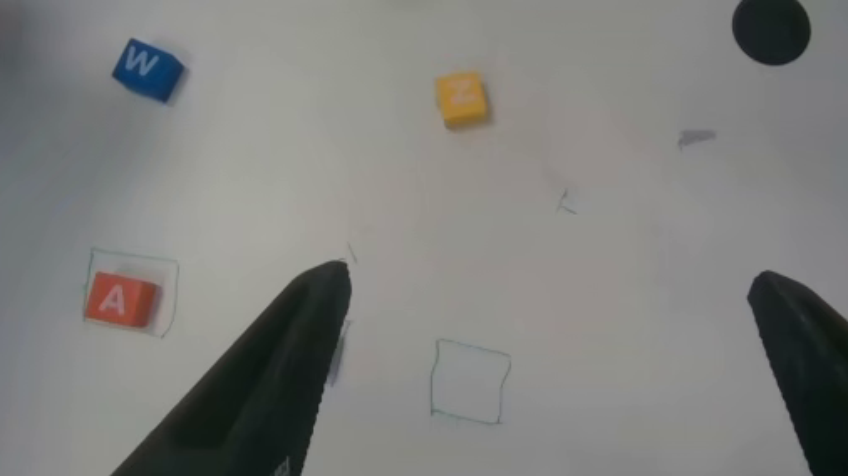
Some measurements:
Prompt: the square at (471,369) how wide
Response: 4.7 cm

